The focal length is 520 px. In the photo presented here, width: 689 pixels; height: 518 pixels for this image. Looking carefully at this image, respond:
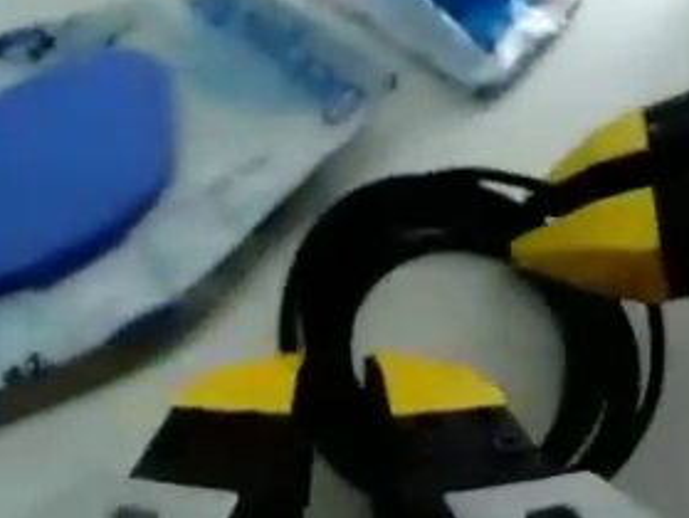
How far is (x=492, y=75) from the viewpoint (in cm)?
19.5

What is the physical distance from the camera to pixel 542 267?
0.142 metres

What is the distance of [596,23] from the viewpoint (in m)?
0.252

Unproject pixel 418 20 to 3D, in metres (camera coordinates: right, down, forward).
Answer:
(0.029, -0.091, 0.187)

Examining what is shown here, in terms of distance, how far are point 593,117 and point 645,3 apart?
0.161 m

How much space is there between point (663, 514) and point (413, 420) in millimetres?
113

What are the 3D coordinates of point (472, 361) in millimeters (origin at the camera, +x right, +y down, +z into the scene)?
(36, 30, 146)

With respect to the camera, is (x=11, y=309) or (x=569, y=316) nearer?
(x=11, y=309)

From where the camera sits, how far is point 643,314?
0.163 m

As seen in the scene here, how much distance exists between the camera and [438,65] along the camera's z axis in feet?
0.648

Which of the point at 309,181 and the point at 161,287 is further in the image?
the point at 309,181

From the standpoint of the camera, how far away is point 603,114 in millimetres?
212

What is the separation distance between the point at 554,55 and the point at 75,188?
0.216 metres

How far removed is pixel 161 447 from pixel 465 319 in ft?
0.321

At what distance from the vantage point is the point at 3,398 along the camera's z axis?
113 mm

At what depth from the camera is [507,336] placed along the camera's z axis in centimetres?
15.2

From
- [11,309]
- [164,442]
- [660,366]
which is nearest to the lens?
[164,442]

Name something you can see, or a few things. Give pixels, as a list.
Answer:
- coiled black cable (393, 208)
